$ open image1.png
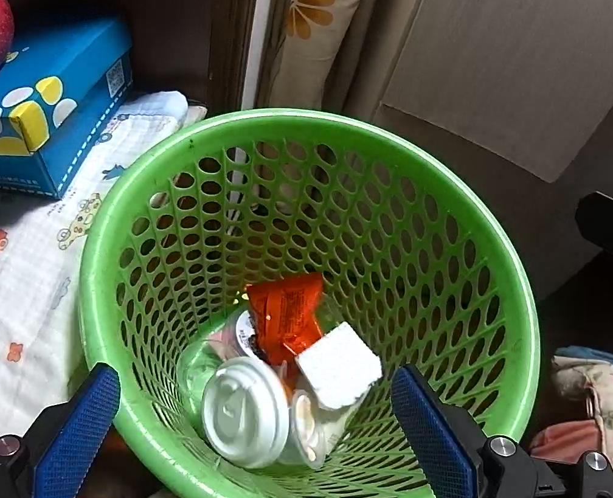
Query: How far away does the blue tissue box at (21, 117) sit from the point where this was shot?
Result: 6.4 inches.
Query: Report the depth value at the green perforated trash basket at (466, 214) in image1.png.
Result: 10.2 inches.
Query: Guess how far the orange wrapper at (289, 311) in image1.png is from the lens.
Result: 14.2 inches.
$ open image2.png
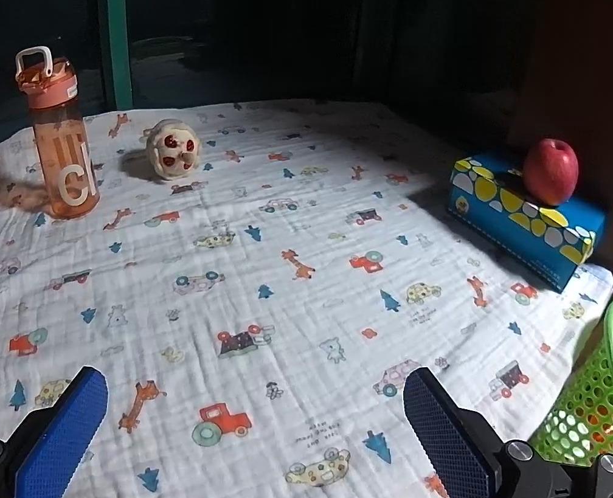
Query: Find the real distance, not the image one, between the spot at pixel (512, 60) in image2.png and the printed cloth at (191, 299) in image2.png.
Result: 28.9 inches.
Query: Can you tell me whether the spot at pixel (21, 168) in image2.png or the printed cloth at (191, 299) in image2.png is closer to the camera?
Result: The printed cloth at (191, 299) in image2.png.
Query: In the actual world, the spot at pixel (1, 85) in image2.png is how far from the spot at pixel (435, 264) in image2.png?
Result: 29.8 inches.
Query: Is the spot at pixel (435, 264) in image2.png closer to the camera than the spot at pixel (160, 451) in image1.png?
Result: No.
